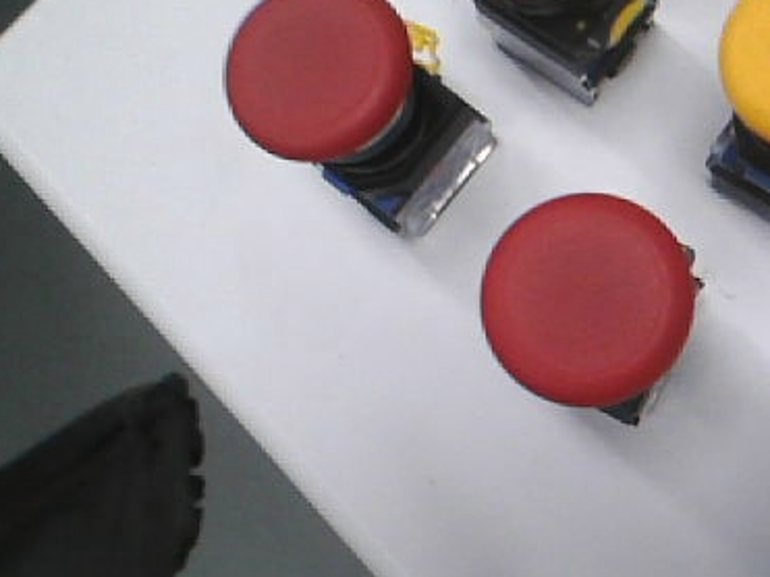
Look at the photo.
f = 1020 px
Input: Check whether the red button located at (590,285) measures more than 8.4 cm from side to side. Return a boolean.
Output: False
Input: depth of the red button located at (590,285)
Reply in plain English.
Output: The z-distance from the camera to the red button located at (590,285) is 17.9 cm.
